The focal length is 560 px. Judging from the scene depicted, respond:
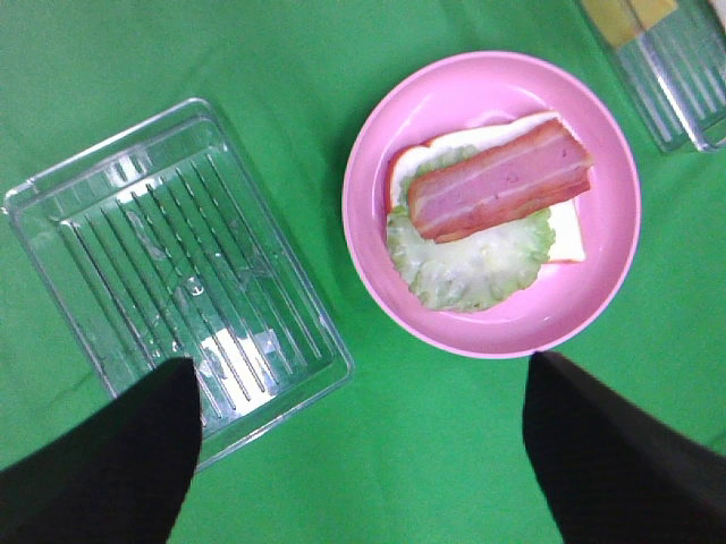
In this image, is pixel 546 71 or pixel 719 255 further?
pixel 719 255

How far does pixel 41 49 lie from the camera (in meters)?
0.375

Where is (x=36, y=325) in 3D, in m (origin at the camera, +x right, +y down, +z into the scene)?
(-0.212, 0.051, 0.369)

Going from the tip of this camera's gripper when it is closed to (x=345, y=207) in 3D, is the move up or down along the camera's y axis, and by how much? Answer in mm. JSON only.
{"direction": "up", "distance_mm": 58}

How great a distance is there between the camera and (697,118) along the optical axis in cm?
43.9

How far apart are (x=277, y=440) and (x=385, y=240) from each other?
15.6cm

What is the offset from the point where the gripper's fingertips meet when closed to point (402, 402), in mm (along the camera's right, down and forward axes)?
(29, 79, 278)

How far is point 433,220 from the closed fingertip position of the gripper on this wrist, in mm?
263

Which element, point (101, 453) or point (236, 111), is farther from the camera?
point (236, 111)

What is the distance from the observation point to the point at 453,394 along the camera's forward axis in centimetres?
40.3

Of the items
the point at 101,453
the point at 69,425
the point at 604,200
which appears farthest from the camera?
the point at 604,200

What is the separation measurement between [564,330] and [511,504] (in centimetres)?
13.3

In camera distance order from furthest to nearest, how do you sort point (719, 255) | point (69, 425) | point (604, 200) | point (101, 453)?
point (719, 255) → point (604, 200) → point (69, 425) → point (101, 453)

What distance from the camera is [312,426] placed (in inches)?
15.33

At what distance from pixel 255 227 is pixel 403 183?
0.349ft

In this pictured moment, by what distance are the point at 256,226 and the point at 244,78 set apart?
104mm

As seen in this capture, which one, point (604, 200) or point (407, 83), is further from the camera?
point (604, 200)

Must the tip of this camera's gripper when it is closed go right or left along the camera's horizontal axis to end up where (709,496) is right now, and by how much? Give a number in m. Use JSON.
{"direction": "right", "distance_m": 0.042}

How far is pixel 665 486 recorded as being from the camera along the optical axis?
2.80 inches

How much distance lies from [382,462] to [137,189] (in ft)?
0.830

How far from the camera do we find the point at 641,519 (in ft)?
0.253

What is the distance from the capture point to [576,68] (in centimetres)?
42.6

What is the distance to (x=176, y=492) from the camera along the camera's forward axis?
0.106 metres

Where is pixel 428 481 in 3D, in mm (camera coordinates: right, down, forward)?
(48, 165, 398)

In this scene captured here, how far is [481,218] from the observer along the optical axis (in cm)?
37.7

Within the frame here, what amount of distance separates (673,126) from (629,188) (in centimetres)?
7.6

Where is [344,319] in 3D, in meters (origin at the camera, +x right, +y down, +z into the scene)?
(-0.012, 0.051, 0.395)
